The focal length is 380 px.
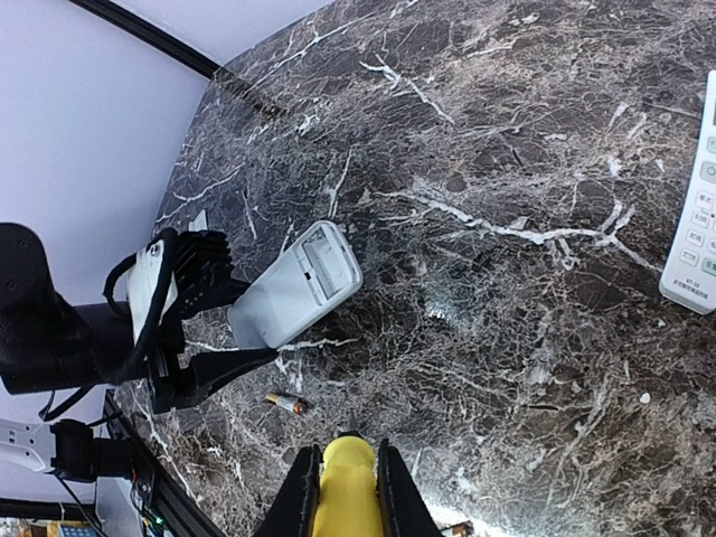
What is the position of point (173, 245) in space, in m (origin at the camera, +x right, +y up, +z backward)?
(-0.089, 0.012, -0.184)

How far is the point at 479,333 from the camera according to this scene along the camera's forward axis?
228 mm

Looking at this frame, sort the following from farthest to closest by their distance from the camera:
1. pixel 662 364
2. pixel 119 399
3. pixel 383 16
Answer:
pixel 119 399 → pixel 383 16 → pixel 662 364

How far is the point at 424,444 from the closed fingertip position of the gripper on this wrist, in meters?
0.156

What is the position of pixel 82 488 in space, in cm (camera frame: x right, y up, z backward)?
(-56.2, -46.3, -58.4)

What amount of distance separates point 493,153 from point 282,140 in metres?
0.269

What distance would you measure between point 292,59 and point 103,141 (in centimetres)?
41.3

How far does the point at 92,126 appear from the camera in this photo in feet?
1.928

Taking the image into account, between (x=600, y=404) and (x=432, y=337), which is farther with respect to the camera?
(x=432, y=337)

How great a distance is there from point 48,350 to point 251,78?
0.530 m

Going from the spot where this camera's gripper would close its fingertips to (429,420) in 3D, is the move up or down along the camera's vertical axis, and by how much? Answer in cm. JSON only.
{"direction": "down", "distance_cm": 4.6}

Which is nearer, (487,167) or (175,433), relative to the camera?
(487,167)

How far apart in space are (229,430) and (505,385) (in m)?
0.278

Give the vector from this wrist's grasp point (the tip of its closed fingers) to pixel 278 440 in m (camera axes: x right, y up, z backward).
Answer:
(-0.062, -0.098, -0.218)

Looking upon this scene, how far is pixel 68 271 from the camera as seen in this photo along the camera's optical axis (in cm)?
57.7

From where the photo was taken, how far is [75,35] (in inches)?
20.64

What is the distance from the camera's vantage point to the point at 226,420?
0.365 meters

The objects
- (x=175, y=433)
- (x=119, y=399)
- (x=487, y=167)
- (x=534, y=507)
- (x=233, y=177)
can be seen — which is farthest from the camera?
(x=119, y=399)

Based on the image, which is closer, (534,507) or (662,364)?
(662,364)

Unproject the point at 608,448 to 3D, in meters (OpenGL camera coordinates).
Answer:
(0.140, -0.096, -0.157)

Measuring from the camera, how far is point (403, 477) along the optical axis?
7.4 cm

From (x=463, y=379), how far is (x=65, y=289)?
2.252ft

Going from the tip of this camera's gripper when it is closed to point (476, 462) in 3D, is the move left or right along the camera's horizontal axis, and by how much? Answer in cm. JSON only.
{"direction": "right", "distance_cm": 7.7}

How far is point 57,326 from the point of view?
181 millimetres

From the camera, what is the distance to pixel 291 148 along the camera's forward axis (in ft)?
1.375

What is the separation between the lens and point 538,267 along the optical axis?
0.214 m

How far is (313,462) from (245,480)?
0.304 metres
